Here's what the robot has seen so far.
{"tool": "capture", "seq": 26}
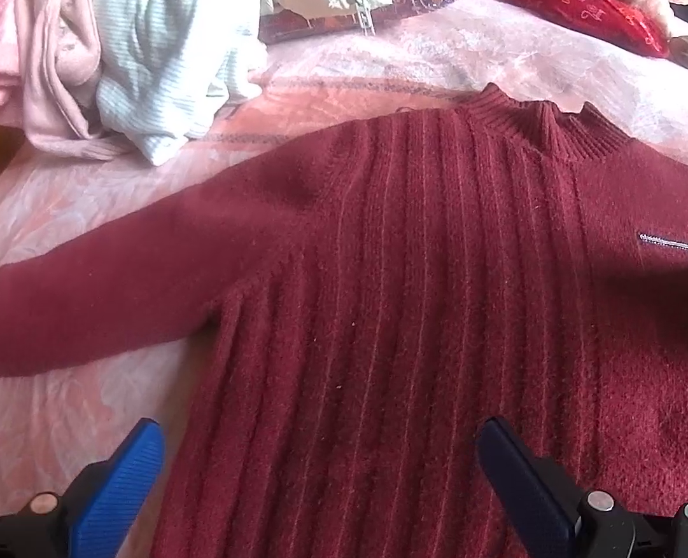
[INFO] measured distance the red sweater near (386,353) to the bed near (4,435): 321 mm
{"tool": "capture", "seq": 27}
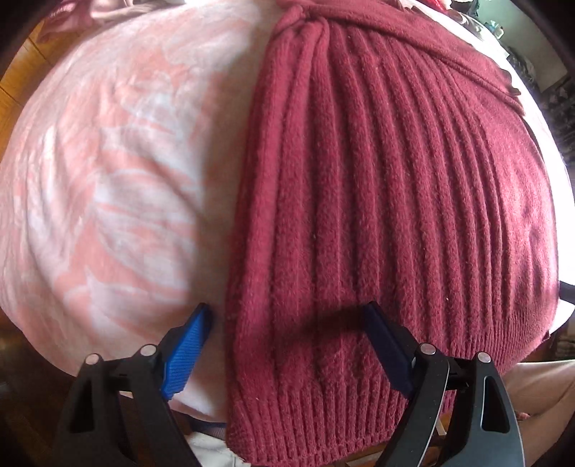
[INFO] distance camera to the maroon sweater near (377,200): 121 mm
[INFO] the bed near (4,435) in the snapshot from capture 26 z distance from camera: 216 mm
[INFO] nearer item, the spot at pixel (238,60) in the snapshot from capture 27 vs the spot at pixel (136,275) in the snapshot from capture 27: the spot at pixel (136,275) in the snapshot from capture 27
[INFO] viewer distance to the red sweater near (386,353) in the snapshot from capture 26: 205 mm
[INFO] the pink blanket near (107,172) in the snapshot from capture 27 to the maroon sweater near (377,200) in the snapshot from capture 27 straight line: 188 mm
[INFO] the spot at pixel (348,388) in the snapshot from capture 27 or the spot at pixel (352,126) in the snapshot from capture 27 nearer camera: the spot at pixel (348,388) in the snapshot from capture 27
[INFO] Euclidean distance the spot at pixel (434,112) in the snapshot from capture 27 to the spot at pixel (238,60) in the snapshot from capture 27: 171 mm
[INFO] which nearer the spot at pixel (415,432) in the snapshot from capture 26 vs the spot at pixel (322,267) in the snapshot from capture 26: the spot at pixel (415,432) in the snapshot from capture 26
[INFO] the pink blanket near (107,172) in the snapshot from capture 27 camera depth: 117 mm
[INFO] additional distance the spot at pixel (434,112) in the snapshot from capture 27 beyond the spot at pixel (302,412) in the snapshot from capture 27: 37 mm
